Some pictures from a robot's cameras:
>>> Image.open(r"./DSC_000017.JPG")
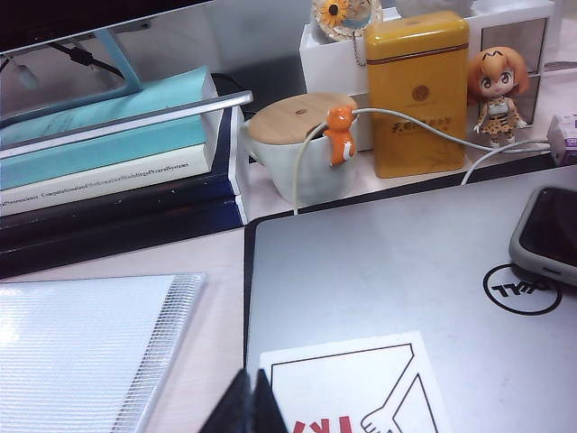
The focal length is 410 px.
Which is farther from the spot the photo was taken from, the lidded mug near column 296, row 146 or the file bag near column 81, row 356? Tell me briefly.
The lidded mug is the farther one.
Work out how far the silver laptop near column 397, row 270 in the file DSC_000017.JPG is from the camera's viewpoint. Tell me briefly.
Roughly 26.6 centimetres from the viewpoint.
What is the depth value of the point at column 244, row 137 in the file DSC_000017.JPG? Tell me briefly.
Approximately 38.3 centimetres.
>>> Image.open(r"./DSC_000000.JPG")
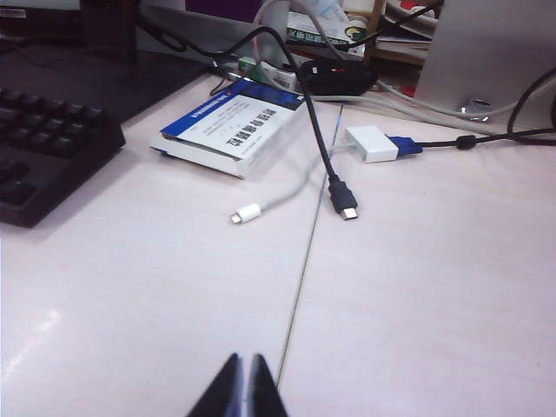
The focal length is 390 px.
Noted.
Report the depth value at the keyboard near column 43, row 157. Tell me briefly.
Roughly 32.0 centimetres from the viewpoint.
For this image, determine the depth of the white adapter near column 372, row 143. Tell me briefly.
Close to 43.8 centimetres.
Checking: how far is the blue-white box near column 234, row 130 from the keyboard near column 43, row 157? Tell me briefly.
Roughly 17.2 centimetres in a straight line.
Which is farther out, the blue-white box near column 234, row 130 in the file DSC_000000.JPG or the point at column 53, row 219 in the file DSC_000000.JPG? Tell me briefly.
The blue-white box near column 234, row 130 in the file DSC_000000.JPG is further.
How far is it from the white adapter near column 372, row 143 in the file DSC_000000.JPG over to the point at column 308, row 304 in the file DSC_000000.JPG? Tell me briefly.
They're about 23.2 centimetres apart.
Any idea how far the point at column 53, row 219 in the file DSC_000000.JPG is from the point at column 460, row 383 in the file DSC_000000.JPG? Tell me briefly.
Approximately 30.7 centimetres.
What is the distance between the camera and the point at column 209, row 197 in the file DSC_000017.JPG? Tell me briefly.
38.1 centimetres.
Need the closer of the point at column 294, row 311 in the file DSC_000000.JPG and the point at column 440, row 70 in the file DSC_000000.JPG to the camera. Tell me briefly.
That's the point at column 294, row 311 in the file DSC_000000.JPG.
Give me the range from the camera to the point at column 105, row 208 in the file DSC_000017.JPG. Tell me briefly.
I'd estimate 38.2 centimetres.
